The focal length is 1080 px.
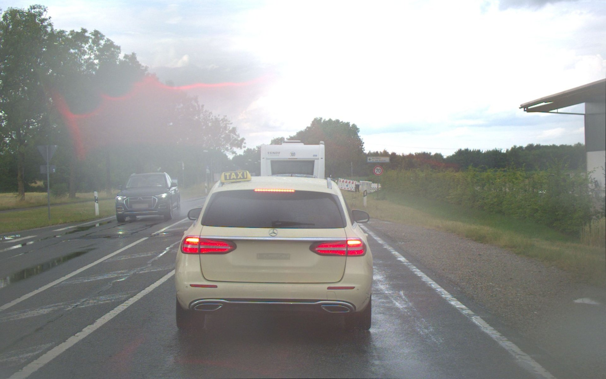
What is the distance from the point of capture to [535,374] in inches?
327

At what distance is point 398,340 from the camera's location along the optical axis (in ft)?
32.1

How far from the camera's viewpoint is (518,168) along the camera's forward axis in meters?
39.2

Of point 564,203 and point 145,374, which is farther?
point 564,203

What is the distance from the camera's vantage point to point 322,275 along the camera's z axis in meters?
9.17

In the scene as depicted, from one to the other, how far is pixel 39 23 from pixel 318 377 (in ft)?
172

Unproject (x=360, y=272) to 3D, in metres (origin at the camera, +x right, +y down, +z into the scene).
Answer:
(0.50, 0.73, 9.21)

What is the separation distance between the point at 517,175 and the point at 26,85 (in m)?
29.3

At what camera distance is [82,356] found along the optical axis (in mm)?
9023

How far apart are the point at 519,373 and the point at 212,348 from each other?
260 centimetres

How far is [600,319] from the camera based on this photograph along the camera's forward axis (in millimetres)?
12178

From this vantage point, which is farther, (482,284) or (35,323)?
(482,284)

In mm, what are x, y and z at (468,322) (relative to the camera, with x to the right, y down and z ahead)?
(1701, 1382, 10977)

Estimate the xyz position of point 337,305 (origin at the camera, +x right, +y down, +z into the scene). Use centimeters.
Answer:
(31, 101, 911)

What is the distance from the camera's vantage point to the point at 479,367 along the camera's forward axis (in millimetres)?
8665

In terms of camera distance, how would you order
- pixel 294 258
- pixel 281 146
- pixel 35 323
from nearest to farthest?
pixel 294 258
pixel 35 323
pixel 281 146

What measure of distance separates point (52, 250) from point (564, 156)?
15973mm

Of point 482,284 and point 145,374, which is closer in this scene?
point 145,374

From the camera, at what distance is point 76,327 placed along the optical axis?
10615 millimetres

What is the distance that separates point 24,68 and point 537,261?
1658 inches

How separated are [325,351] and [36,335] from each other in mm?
2937

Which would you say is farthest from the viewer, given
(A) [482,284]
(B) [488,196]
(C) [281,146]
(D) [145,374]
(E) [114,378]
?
(B) [488,196]

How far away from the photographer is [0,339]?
9774 millimetres
